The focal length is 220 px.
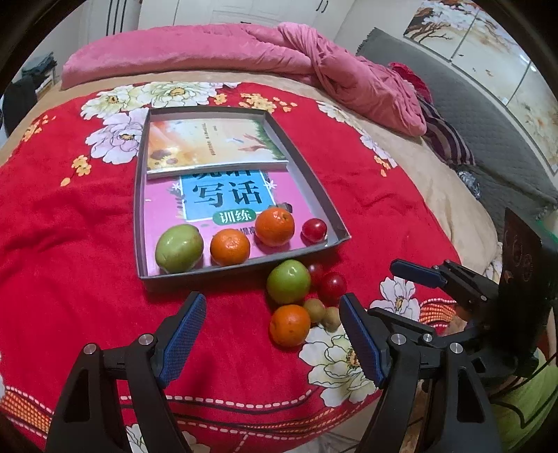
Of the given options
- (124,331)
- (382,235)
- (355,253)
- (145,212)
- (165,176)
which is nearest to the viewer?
(124,331)

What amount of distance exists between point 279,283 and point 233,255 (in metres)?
0.05

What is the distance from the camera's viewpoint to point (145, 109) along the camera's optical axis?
30.0cm

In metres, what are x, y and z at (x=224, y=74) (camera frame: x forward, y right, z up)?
(0.519, -0.158, 0.517)

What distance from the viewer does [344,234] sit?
9.84 inches

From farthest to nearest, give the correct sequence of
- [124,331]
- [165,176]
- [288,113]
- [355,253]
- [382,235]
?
[288,113], [382,235], [355,253], [165,176], [124,331]

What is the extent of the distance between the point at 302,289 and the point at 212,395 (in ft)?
0.42

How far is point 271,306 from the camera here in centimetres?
20.9

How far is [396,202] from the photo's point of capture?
375mm

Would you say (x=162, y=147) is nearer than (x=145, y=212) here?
No

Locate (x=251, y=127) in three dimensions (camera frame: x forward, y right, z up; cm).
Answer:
(35.3, -4.3, 20.3)

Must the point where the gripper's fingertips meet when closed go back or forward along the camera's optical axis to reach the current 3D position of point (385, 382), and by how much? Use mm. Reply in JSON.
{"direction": "back", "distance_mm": 73}

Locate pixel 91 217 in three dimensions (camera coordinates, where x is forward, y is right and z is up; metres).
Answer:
(0.185, -0.216, 0.024)

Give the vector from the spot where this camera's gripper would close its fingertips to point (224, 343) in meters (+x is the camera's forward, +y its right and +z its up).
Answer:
(0.044, -0.045, -0.060)

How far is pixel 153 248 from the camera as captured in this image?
19.3cm

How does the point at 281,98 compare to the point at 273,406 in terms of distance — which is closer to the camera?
the point at 273,406

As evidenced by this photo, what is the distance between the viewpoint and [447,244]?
13.99 inches

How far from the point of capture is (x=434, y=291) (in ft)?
0.95

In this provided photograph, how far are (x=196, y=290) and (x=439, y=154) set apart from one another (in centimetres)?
124.7

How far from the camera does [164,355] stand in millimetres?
63

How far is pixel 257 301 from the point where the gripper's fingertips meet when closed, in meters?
0.08

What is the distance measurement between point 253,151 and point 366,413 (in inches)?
15.81

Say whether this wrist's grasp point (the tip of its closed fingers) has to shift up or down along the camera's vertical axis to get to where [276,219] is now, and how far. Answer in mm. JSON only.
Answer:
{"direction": "up", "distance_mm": 54}

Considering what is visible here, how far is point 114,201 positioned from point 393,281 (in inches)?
14.72

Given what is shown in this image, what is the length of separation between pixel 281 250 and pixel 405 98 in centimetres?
101.3

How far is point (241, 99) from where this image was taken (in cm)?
40.9

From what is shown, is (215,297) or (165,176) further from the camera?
(165,176)
